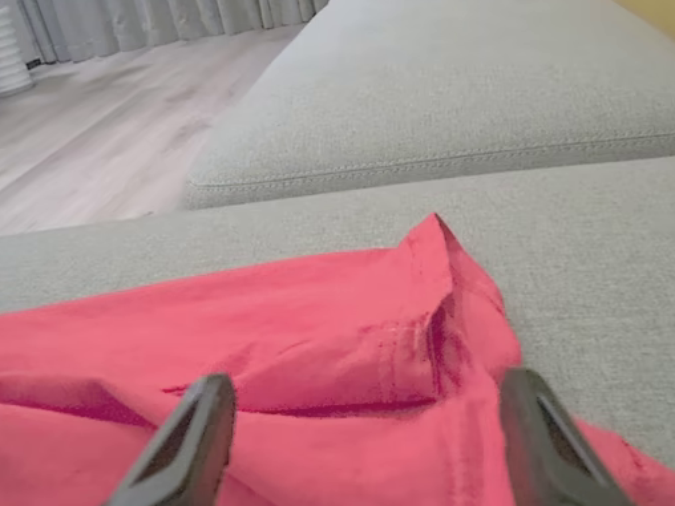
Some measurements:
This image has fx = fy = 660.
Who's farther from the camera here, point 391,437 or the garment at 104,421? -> the garment at 104,421
